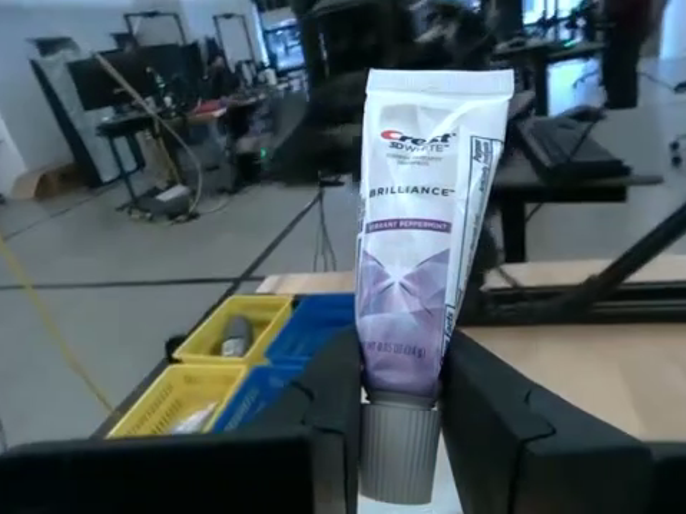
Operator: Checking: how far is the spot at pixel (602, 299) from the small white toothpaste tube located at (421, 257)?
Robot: 0.58 m.
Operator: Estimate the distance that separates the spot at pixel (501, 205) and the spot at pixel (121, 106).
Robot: 4.08 m.
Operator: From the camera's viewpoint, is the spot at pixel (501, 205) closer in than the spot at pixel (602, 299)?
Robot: No.
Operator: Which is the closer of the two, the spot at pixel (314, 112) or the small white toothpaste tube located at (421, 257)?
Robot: The small white toothpaste tube located at (421, 257).
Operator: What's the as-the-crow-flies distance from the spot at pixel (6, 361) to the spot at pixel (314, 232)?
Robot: 1.96 m.
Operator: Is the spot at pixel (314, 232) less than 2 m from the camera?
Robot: No.
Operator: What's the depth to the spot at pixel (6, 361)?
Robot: 2.52 m.
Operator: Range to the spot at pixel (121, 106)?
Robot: 4.12 m.
